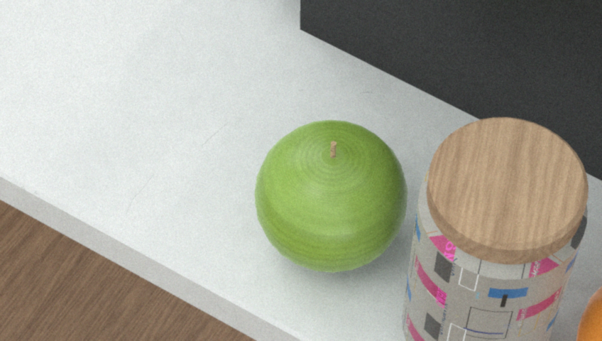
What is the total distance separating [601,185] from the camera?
714 mm

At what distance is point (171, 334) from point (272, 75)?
959mm

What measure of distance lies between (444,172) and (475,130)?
0.025 m

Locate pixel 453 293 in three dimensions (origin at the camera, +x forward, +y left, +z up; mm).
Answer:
(582, -63, -51)

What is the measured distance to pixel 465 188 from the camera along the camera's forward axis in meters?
0.560

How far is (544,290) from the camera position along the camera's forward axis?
57.7 cm

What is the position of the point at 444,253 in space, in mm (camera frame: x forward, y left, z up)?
(566, -58, -33)

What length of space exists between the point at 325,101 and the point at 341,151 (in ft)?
0.339

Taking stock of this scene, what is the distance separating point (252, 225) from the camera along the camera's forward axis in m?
0.699

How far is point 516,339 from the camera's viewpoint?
0.606 metres

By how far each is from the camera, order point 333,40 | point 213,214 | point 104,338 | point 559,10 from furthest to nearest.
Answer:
point 104,338, point 333,40, point 213,214, point 559,10

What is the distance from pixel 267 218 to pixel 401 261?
0.078 meters

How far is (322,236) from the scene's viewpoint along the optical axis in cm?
63.8

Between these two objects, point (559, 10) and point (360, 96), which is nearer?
point (559, 10)

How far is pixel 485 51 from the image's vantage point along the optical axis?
0.692 m

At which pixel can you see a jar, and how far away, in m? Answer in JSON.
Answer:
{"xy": [495, 234], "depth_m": 0.548}

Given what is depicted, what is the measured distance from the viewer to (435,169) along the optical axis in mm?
565

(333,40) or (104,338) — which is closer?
(333,40)
